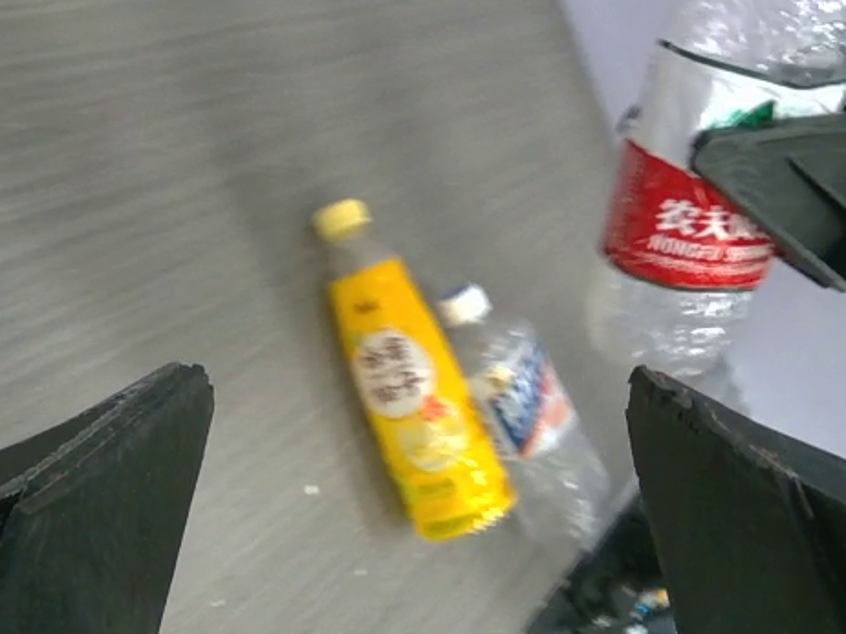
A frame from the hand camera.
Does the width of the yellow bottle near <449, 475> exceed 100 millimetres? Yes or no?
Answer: No.
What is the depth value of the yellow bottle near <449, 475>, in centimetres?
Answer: 42.3 centimetres.
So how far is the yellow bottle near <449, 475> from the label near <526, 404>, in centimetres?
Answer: 8.5 centimetres.
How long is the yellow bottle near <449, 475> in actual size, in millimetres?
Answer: 214 millimetres.
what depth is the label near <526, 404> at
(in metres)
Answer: 0.481 metres.
